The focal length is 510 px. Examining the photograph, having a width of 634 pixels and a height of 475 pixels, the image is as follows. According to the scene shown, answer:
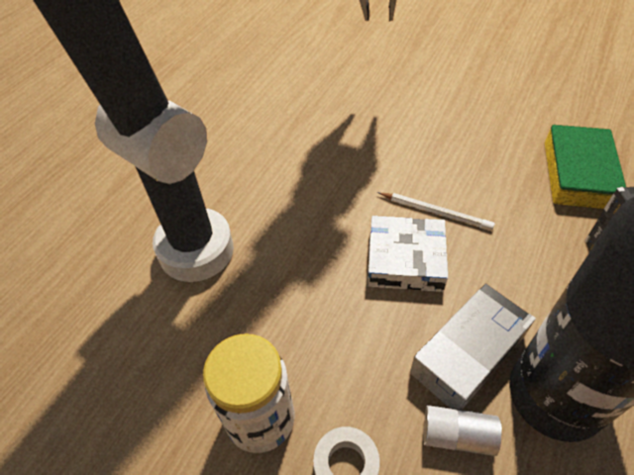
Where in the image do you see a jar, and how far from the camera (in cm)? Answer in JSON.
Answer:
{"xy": [250, 392], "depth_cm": 37.2}

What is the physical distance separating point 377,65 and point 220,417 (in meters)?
0.611

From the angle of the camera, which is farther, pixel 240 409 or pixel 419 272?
pixel 419 272

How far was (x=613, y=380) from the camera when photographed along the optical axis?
1.147 ft

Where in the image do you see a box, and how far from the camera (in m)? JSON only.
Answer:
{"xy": [407, 253], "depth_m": 0.549}

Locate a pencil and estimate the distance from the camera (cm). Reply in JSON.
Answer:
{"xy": [439, 211], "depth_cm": 61.0}

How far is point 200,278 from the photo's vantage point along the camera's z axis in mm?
564

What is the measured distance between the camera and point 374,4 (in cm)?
92.7

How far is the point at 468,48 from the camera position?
83.0 cm

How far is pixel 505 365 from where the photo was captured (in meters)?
0.497

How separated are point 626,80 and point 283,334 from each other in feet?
2.127

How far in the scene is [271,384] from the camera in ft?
1.230

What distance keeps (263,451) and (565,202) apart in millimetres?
449

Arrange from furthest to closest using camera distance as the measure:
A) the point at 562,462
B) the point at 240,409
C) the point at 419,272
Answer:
the point at 419,272
the point at 562,462
the point at 240,409

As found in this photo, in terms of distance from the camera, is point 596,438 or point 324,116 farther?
point 324,116

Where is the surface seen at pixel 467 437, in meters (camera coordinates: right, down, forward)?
(0.127, 0.169, 0.429)

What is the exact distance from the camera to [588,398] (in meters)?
0.379

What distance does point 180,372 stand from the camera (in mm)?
505

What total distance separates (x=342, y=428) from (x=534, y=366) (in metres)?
0.172

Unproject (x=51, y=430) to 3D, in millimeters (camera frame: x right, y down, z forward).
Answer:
(-248, 181, 474)
